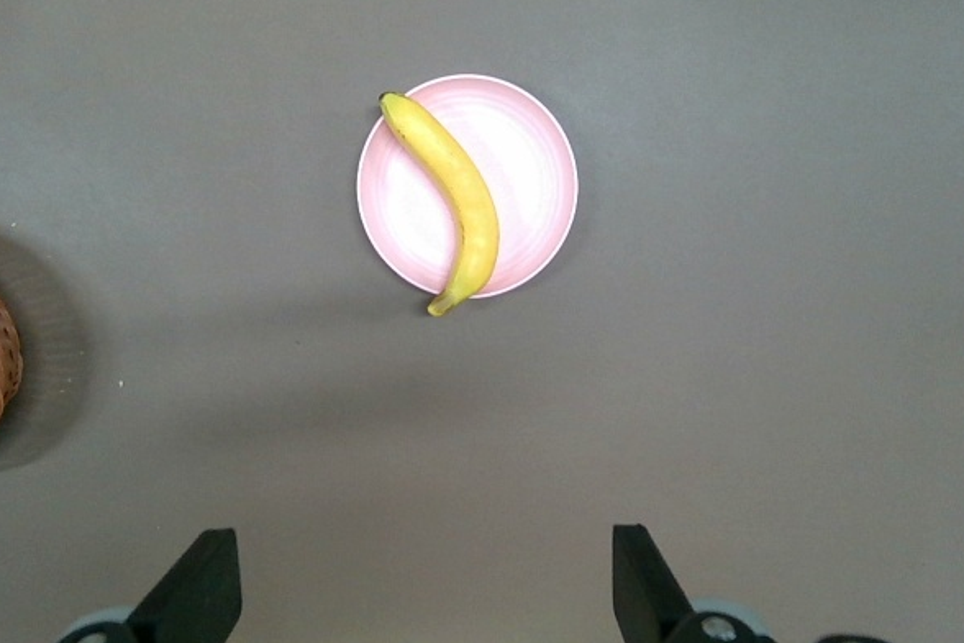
Q1. Where does the banana at [418, 130] sit relative to the end effector, in its frame, along all three axes?
A1. Go 0.027 metres to the left, 0.162 metres up and 0.384 metres forward.

